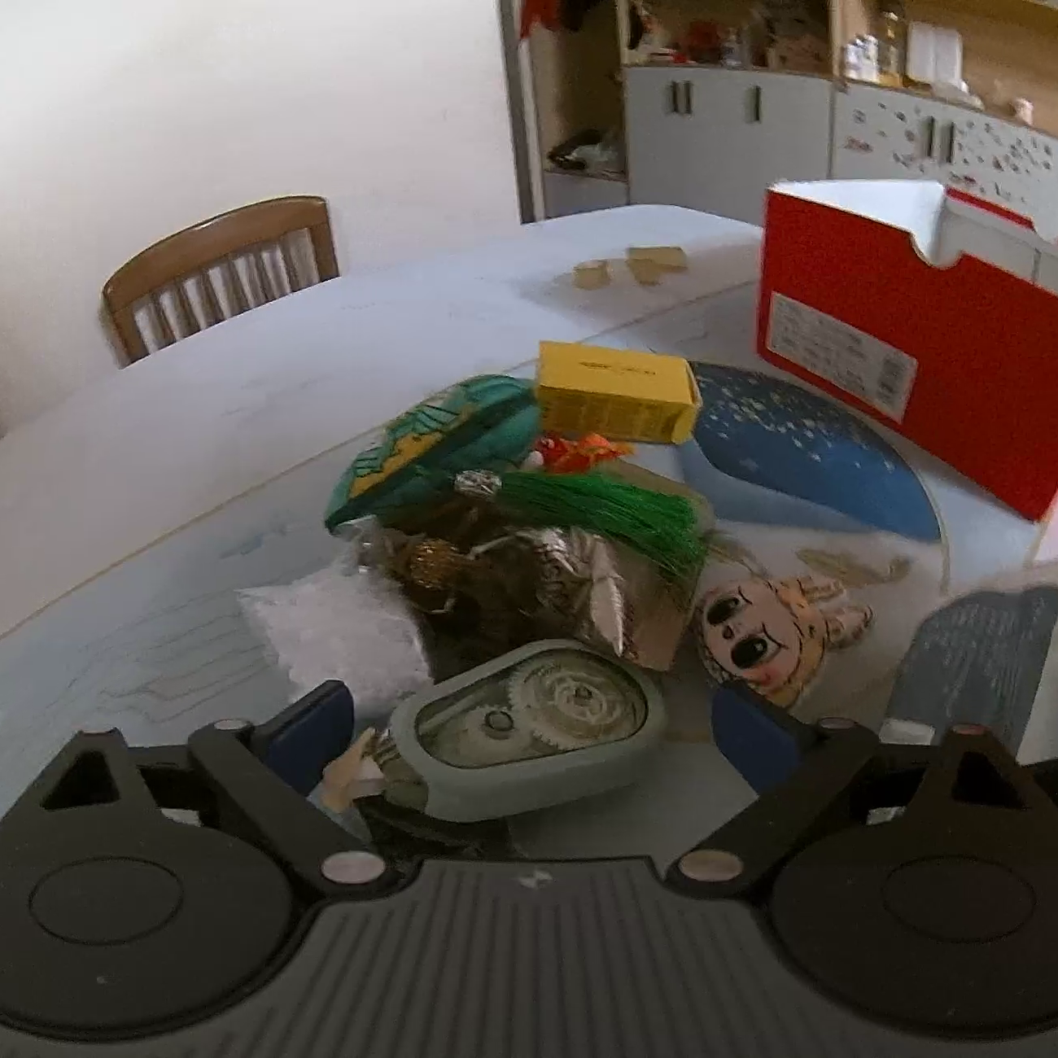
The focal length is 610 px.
Suppose the picture is drawn on a screen starting at its bottom row. Which shows up first, the grey correction-tape dispenser or the green tassel?
the grey correction-tape dispenser
From the camera's spot, on which side of the doll-face charm should I tell someone to look for the green tassel, right or left?
left
Which side of the photo is the doll-face charm on, right or left?
right
Seen from the camera, does reaching the teal pouch from its left put the hand between the green tassel and the teal pouch?
no
